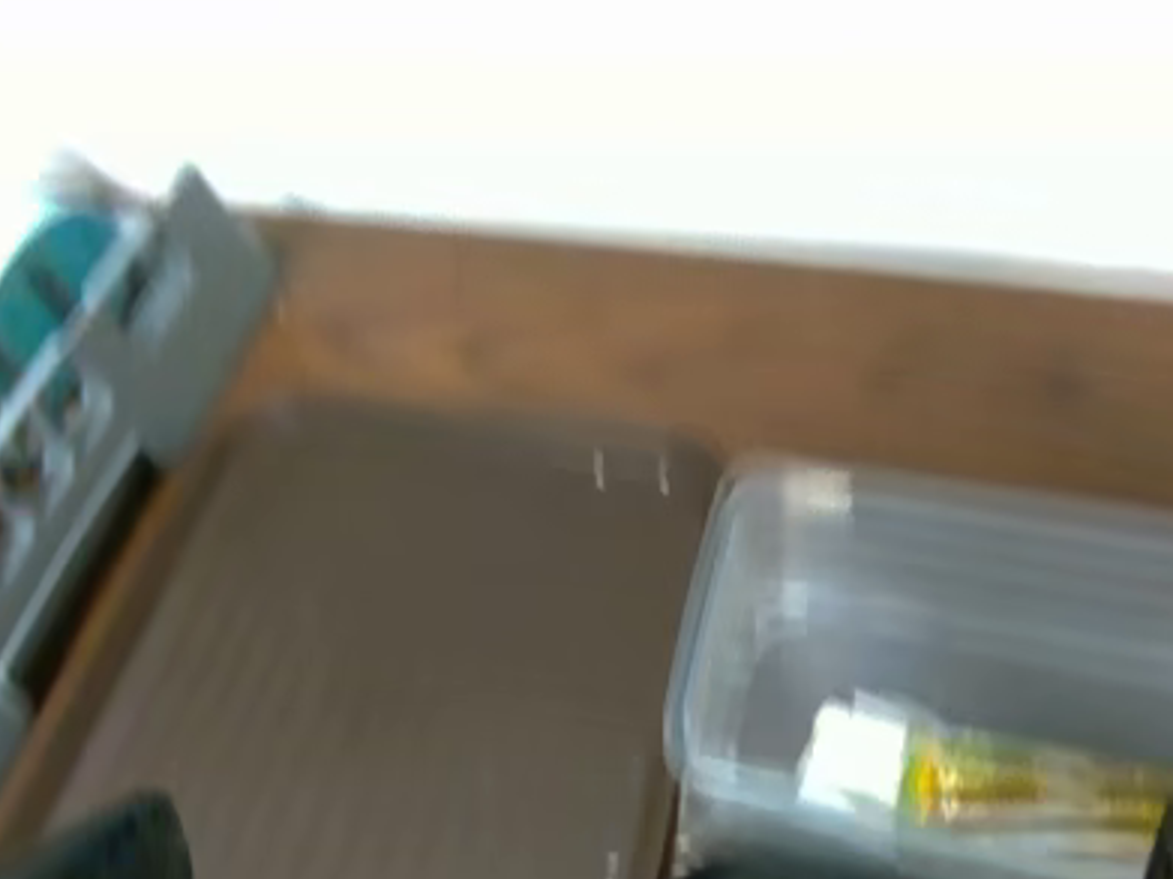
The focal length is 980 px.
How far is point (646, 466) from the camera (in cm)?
52.7
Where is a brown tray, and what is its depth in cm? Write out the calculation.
Pixel: (385, 694)
Edges: (100, 706), (668, 786)
Size in pixels = sqrt((668 - 100)^2 + (786 - 706)^2) = 574 px
Physical size ≈ 28.3 cm
Distance = focal length * physical size / size in pixels = 980 * 28.3 / 574 = 48.3 cm
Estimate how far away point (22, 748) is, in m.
0.47
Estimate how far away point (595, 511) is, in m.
0.52
